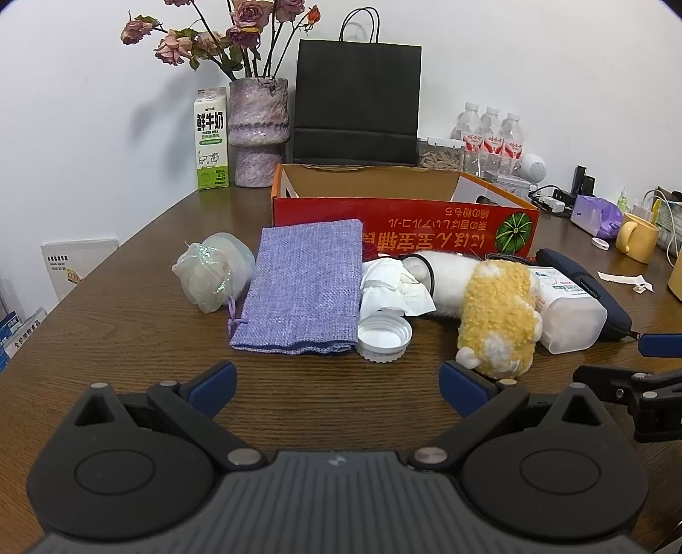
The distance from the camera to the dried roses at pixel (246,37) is 0.424 meters.
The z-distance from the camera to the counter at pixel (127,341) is 0.215 meters.
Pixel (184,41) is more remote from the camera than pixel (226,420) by 0.237 meters.
